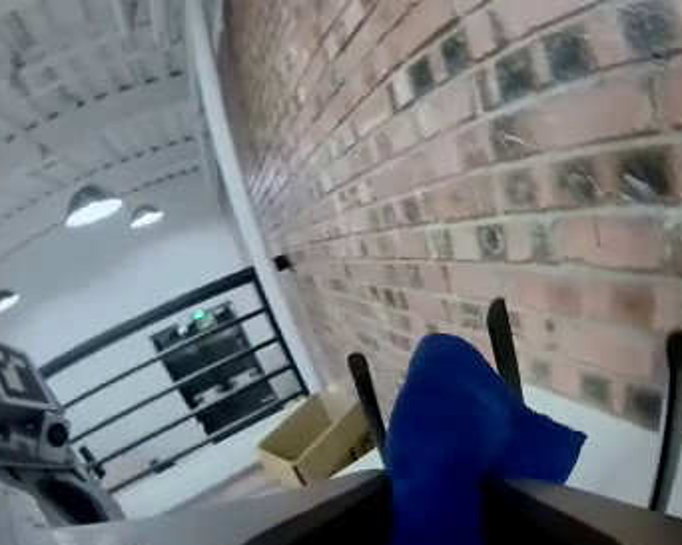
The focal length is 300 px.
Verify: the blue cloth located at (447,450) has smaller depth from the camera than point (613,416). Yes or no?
Yes.

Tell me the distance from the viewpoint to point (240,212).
149.1cm.

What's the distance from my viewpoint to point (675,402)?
5.4cm.

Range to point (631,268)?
19.7cm.

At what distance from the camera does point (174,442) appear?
163.1cm.

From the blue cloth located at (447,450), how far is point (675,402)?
8.5cm.

